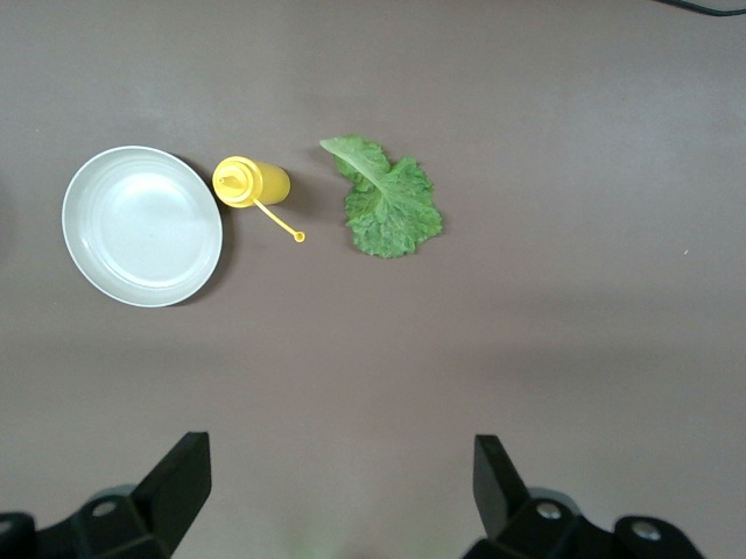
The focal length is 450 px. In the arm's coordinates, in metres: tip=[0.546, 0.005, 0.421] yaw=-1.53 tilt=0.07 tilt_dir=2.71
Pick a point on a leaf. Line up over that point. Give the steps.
Leaf: pixel (392, 212)
Where the gripper would land: (374, 270)
Gap right in the picture ~ 0.024 m
Gap up in the picture ~ 0.074 m
Picture right, in the arm's axes = (cos(yaw), sin(yaw)) = (cos(-1.53), sin(-1.53)) = (0.041, -0.999)
Picture up, in the arm's axes = (-sin(yaw), cos(yaw)) = (0.999, 0.041)
Move = gap right * picture right + gap up * picture up = 0.024 * (0.041, -0.999) + 0.074 * (0.999, 0.041) = (0.075, -0.021) m
New position = tip + move = (0.546, 0.005) + (0.075, -0.021) = (0.621, -0.016) m
Distance to move = sqrt(0.075**2 + (-0.021)**2) = 0.078 m
Lined up before the move (within 0.02 m)? 0.078 >= 0.02, so no
